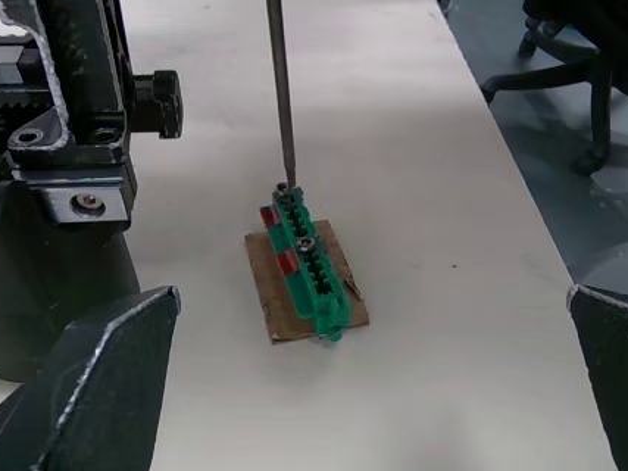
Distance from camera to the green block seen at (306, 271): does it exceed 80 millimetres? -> yes
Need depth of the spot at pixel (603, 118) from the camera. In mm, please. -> ~1216 millimetres
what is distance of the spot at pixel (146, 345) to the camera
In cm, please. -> ~8.5 centimetres
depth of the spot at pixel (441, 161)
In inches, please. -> ~8.2 inches
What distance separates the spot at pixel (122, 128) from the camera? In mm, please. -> ~112 millimetres
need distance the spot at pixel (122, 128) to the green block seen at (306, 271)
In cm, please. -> ~6.2 centimetres
